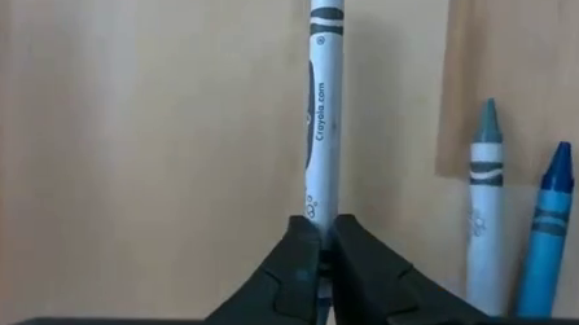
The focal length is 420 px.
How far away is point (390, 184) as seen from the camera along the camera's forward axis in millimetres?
118

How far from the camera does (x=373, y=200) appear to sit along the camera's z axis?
11.7cm

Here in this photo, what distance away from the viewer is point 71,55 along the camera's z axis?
115mm

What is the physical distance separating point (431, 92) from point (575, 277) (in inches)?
2.64

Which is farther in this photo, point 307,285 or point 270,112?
point 270,112

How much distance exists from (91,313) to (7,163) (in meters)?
0.047

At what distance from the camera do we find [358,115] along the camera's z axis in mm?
118

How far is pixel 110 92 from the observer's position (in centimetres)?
11.5

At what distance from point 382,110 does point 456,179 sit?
0.093ft

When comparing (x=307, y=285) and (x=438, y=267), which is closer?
(x=307, y=285)

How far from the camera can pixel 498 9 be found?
0.396ft

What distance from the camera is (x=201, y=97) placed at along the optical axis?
11.6 centimetres

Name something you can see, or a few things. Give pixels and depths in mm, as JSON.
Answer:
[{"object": "grey crayon", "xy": [320, 110], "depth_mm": 99}]

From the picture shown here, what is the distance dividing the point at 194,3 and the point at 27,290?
91 mm

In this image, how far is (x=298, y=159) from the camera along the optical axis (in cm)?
11.7

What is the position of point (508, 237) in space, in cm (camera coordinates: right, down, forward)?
(6.2, 2.1, 11.9)

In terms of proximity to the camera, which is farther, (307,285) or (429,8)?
(429,8)

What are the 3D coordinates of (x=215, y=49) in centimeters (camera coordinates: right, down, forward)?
(-2.1, -3.1, 11.7)
